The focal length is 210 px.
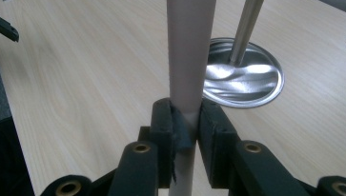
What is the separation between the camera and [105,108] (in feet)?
0.887

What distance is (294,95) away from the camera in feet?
0.962

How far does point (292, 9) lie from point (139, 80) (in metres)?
0.351

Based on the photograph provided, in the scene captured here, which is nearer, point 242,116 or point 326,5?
point 242,116

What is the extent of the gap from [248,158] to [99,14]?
416 mm

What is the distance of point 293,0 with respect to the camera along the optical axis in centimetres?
45.0

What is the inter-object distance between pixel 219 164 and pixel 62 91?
0.272 metres

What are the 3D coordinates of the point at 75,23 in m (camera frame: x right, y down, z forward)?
(-0.182, -0.140, 0.379)

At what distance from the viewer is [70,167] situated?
22.3cm

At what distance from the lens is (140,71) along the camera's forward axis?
0.312 meters

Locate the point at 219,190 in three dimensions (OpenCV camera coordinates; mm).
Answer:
(48, 96, 214)

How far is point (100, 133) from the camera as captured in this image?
0.249m

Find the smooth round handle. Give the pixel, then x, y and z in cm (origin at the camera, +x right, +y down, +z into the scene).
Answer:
(191, 44), at (0.6, -1.9, 7.2)

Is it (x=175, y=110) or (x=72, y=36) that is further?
(x=72, y=36)

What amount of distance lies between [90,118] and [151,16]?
0.774 feet

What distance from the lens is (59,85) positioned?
291mm

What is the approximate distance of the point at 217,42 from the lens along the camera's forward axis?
0.349 metres

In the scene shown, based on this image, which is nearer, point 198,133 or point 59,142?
point 198,133
